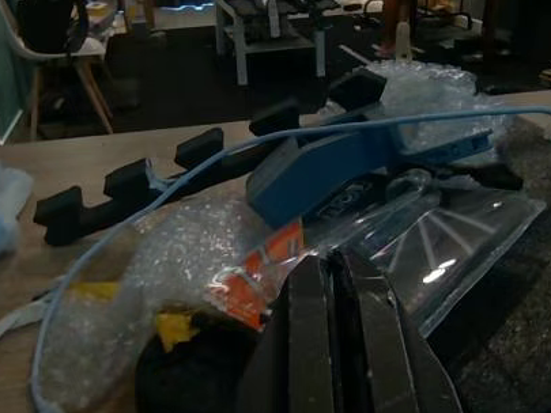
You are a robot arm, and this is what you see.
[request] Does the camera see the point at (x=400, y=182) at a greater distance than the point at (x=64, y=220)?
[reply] No.
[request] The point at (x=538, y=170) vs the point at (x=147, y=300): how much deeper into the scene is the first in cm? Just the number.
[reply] 5.6
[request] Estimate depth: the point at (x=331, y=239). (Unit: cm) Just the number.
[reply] 26.1
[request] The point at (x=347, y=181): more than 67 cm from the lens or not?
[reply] No.
